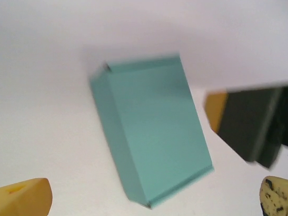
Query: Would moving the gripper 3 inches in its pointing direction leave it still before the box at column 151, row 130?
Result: Yes.
